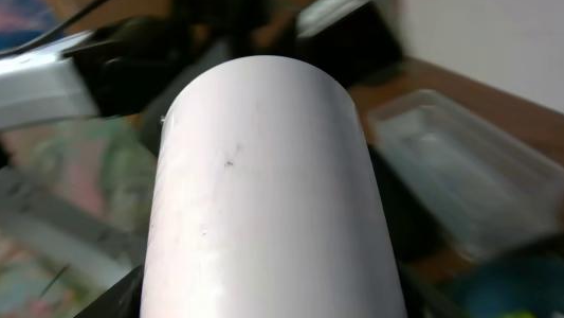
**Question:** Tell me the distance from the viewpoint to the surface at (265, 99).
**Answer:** The distance between the lens and the surface at (265, 99) is 9.3cm.

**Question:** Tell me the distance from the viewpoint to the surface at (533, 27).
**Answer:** The distance between the lens and the surface at (533, 27) is 65.4cm.

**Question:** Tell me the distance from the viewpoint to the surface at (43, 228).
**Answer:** The distance between the lens and the surface at (43, 228) is 35.0cm.

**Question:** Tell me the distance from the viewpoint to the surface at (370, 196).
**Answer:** The distance between the lens and the surface at (370, 196) is 9.4cm.

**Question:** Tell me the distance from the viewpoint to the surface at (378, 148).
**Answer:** The distance between the lens and the surface at (378, 148) is 69.9cm.

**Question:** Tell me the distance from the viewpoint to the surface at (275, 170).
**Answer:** The distance between the lens and the surface at (275, 170) is 8.1cm.

